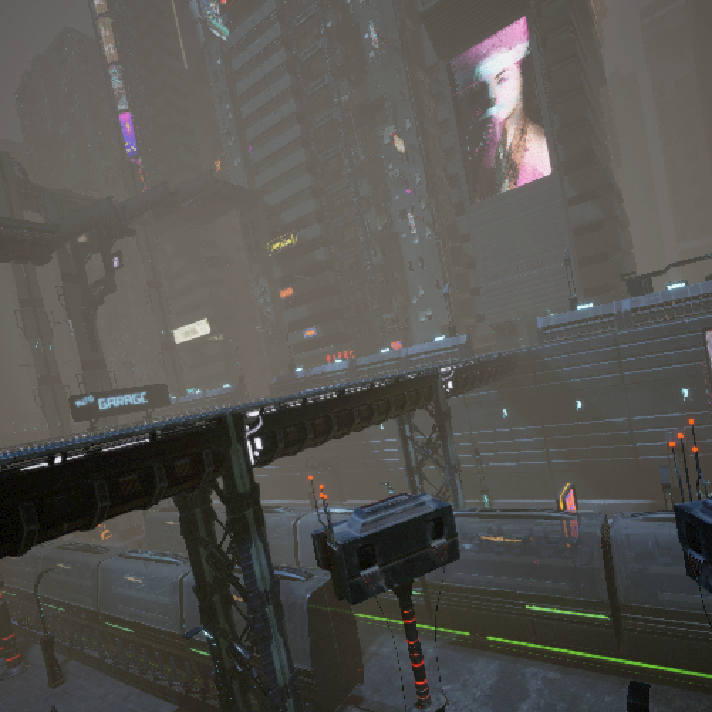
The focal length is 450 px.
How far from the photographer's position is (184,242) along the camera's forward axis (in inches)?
3033

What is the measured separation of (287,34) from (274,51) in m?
2.49

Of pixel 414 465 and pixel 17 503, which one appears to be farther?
pixel 414 465

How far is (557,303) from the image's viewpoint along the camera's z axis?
140 ft

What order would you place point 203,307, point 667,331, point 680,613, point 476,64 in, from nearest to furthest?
point 680,613 < point 667,331 < point 476,64 < point 203,307

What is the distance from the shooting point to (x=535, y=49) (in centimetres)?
4286

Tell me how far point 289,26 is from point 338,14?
7.44m

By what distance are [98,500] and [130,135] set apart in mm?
88821

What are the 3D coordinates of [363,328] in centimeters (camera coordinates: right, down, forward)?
(112, -318, 5856)

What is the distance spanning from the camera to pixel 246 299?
8044 centimetres

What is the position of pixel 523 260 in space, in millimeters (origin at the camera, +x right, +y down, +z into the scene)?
(16642, -9196, 44531)

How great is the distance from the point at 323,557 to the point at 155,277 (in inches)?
2655

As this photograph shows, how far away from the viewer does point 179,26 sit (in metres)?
79.0

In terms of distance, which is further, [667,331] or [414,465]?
[667,331]

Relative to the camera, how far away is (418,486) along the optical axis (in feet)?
85.3

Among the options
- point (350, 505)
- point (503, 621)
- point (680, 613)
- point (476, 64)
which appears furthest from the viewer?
point (476, 64)

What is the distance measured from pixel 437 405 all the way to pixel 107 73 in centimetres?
8614

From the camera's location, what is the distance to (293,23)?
58.9m

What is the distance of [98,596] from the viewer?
26020mm

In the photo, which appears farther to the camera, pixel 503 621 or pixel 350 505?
pixel 350 505

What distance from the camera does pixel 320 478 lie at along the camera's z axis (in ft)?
157

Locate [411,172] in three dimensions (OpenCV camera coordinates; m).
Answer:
(6.49, -20.40, 52.93)

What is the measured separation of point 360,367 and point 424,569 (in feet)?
116
